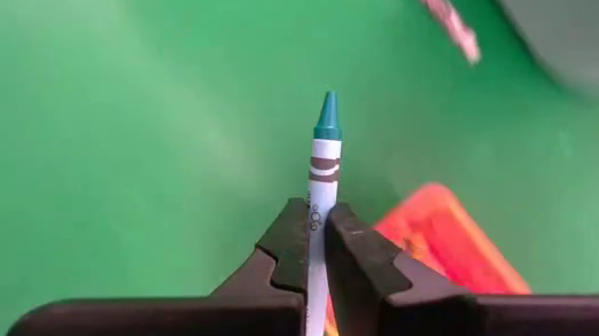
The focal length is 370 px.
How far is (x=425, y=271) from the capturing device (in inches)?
2.69

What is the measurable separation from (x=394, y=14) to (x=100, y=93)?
0.188 m

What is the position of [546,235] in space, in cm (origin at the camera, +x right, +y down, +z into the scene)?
(14.4, 3.9, 21.9)

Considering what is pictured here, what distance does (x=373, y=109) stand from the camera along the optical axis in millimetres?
224

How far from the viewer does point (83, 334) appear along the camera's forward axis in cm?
3.3

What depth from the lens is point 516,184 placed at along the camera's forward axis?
221 millimetres

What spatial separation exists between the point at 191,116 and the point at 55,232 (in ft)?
0.364

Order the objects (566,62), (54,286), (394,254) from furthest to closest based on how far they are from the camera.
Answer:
(54,286) > (566,62) > (394,254)

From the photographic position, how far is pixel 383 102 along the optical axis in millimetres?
224

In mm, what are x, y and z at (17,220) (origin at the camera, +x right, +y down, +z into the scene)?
(-176, 33, 228)

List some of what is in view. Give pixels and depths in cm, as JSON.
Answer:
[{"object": "teal-tipped crayon", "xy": [323, 173], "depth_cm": 9.8}]

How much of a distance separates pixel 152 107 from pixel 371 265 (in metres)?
0.198

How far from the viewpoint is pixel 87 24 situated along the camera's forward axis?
0.230 meters

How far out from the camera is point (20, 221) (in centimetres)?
22.8

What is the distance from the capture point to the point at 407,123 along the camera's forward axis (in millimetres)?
224

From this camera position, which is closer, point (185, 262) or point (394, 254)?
point (394, 254)

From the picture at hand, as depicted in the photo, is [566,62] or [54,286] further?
[54,286]

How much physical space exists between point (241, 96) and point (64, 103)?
113 millimetres
